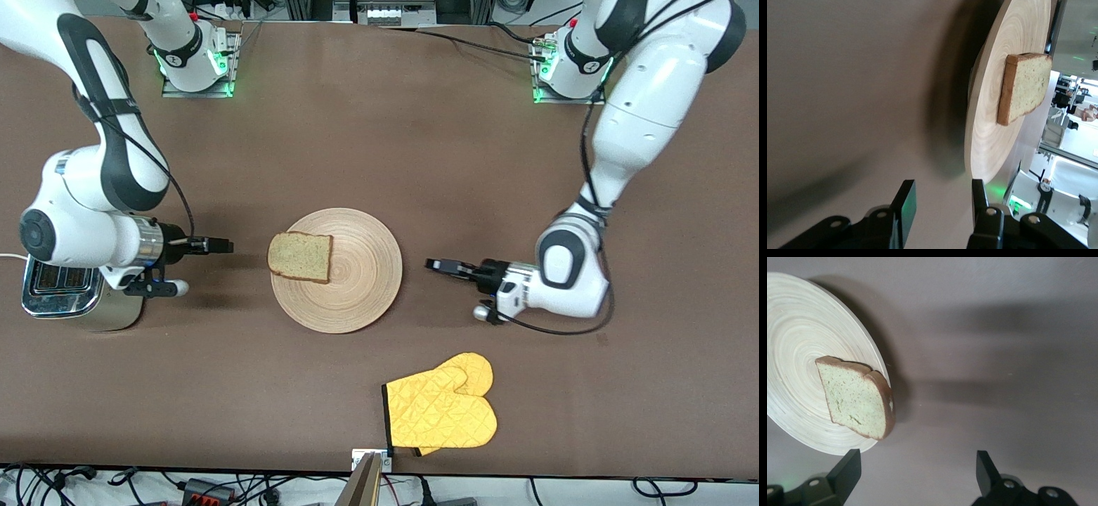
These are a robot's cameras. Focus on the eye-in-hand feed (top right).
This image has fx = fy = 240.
1. Sideways adjustment for the plate located at (1008, 41)?
right: 6.7 centimetres
2. What's the remaining forward stroke to the plate located at (1008, 41)?
around 13.4 centimetres
3. Given the wrist camera frame, should the end effector be moved up or down to point directly at the plate located at (1008, 41)?
up
